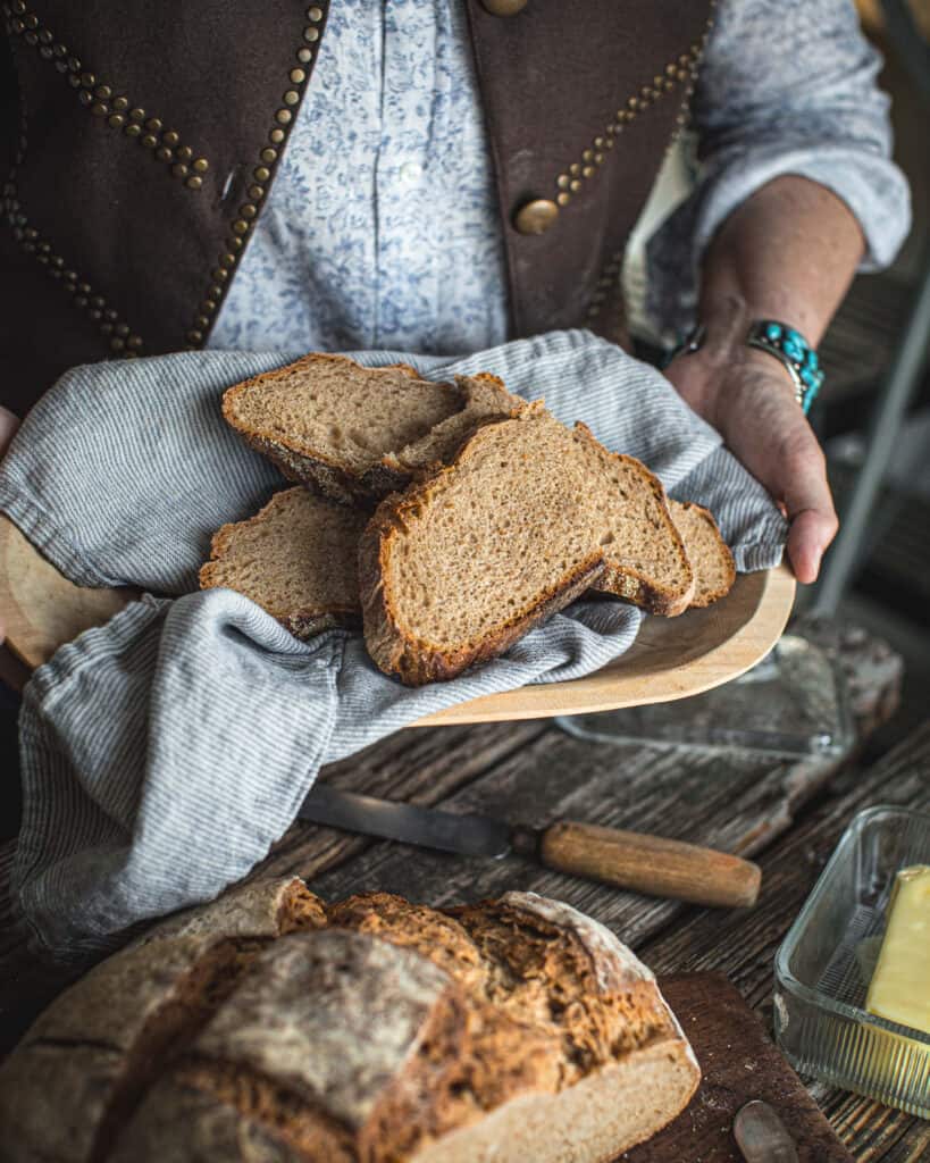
[request] Which sits closer to the camera, the stack of bread slices near (x=446, y=518) or the turquoise beaded bracelet near (x=777, y=348), in this frame?
[reply] stack of bread slices
[request] Which one is deeper in the image, the bread knife near (x=549, y=845) or the shirt cuff near (x=734, y=189)?
[reply] shirt cuff
[request] How long is the stack of bread slices near (x=446, y=518) physically in mm? Leave out the unit.
[reply] 215
[request] Could you tell me how long the shirt cuff near (x=734, y=189) is in the real world in mm? Leave out the unit.
[reply] 148
